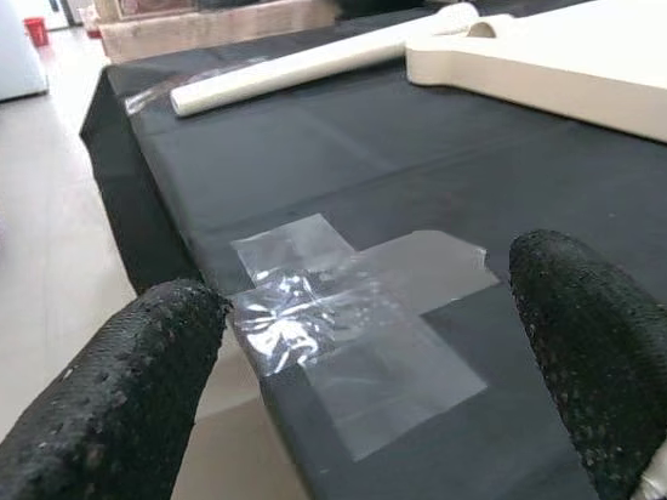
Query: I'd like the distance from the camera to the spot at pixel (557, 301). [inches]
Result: around 3.3 in
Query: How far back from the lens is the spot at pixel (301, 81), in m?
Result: around 0.529 m
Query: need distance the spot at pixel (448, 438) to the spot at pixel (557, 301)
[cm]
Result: around 9.4 cm
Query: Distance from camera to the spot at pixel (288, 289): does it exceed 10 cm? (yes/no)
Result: yes
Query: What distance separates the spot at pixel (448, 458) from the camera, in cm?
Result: around 15.5 cm
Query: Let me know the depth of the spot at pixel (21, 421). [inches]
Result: around 2.4 in
